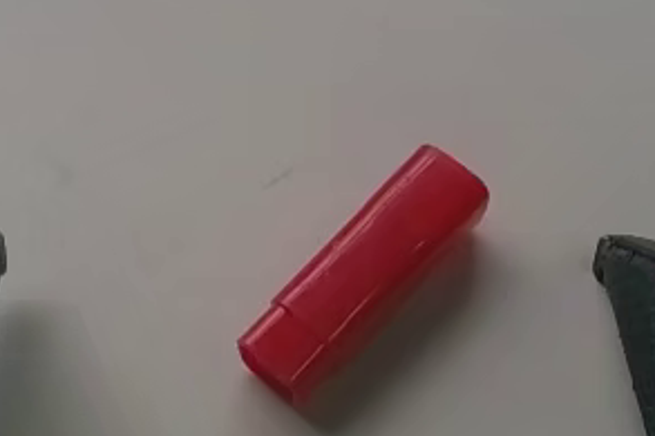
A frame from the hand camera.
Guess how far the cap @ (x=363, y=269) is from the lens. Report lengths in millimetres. Roughly 97 millimetres.
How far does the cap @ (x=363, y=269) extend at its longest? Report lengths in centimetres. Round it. Roughly 3 centimetres.
